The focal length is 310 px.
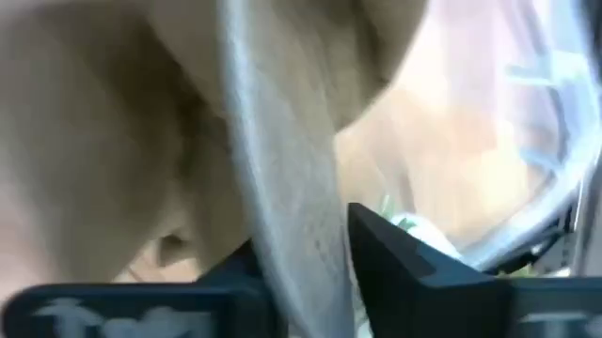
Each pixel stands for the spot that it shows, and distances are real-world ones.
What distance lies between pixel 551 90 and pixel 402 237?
0.920 ft

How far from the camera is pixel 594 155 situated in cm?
30.9

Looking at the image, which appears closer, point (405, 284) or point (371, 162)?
point (405, 284)

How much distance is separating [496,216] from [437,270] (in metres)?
0.33

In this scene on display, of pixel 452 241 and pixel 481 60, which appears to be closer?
pixel 481 60

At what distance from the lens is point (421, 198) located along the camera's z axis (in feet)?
0.97

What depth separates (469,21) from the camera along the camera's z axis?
220 mm

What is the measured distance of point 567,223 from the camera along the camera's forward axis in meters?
0.35

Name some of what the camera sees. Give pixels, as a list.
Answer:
- olive hat [94,141]

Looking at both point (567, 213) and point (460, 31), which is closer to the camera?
point (460, 31)

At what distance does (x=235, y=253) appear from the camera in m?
0.07

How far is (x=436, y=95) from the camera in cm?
24.4

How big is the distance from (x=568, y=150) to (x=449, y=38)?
192 millimetres

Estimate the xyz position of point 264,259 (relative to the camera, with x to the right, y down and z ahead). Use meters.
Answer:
(-0.007, 0.018, 0.062)

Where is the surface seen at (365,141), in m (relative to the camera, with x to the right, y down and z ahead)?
(0.054, -0.024, 0.253)

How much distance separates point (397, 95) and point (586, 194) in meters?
0.27

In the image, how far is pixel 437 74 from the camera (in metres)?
0.23

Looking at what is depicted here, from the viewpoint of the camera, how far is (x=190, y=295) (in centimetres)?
3.4
